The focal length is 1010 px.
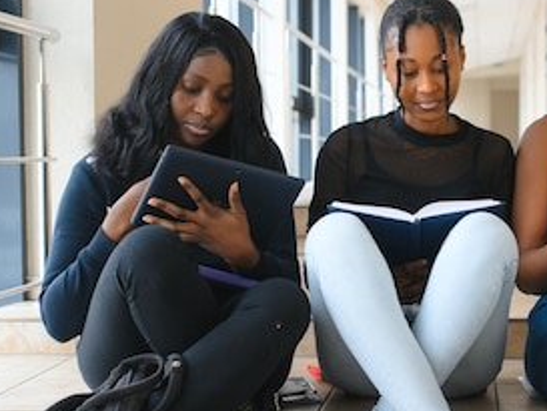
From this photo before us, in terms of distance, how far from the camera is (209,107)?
1.92 m

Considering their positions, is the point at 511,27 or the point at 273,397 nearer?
the point at 273,397

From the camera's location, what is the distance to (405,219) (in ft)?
6.21

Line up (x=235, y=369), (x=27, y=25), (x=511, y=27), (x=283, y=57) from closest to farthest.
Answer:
1. (x=235, y=369)
2. (x=27, y=25)
3. (x=283, y=57)
4. (x=511, y=27)

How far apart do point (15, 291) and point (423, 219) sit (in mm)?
1255

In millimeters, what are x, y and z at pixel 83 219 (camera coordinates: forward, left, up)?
(1883, 342, -26)

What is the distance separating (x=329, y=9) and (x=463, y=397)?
709cm

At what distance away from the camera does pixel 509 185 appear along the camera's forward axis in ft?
6.49

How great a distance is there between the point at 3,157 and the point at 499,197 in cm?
140

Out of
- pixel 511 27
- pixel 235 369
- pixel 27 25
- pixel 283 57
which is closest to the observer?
pixel 235 369

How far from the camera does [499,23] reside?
49.0ft

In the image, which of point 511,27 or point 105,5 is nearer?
point 105,5

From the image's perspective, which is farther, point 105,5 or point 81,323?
point 105,5

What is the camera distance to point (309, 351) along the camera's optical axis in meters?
2.69

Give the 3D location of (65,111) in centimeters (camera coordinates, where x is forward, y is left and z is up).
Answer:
(302, 60, 27)

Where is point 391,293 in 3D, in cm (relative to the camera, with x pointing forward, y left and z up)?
(173, -20, -15)

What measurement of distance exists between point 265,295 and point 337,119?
24.0ft

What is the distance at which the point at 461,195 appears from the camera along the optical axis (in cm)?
194

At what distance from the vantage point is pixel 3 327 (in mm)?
2706

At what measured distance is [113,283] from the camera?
172 centimetres

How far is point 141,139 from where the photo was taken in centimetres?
192

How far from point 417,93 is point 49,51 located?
4.76 ft

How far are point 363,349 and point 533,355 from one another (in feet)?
1.28
